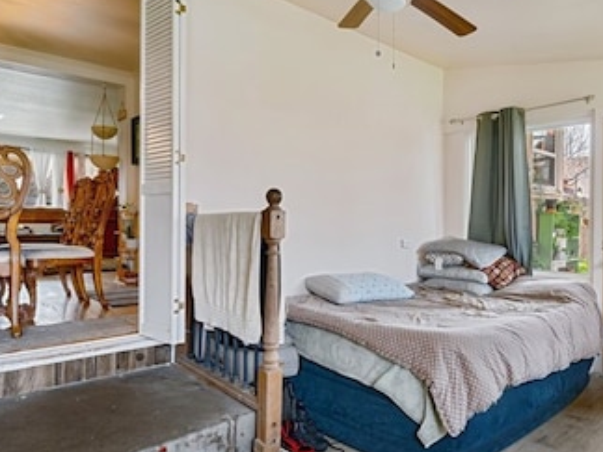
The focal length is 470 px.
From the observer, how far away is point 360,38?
13.1 feet

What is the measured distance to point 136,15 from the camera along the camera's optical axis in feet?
14.0

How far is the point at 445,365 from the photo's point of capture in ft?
6.78

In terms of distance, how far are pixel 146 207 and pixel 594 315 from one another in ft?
10.3

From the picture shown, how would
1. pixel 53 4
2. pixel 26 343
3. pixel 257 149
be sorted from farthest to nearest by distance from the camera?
pixel 53 4
pixel 257 149
pixel 26 343

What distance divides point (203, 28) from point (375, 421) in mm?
2547

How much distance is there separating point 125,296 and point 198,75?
2.56 metres

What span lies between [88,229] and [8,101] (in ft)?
13.9

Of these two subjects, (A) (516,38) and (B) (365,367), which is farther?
(A) (516,38)

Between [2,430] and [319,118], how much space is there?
8.86 feet

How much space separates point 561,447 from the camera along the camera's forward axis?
2.41 m

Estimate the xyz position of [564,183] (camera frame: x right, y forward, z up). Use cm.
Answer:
(242, 402, 39)

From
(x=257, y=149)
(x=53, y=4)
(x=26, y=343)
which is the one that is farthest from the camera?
(x=53, y=4)

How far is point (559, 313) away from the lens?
283cm

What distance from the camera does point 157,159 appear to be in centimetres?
291

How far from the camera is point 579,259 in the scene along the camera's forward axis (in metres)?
3.81

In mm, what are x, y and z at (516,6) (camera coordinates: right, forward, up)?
(1402, 2939, 1404)

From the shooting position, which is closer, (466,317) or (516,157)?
(466,317)

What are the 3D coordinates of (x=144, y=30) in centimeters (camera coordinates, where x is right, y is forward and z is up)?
(-87, 301, 112)

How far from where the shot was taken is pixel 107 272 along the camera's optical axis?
7333 mm

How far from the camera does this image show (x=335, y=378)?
2.62m

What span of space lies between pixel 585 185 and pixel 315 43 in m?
2.54

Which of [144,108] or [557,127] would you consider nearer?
[144,108]
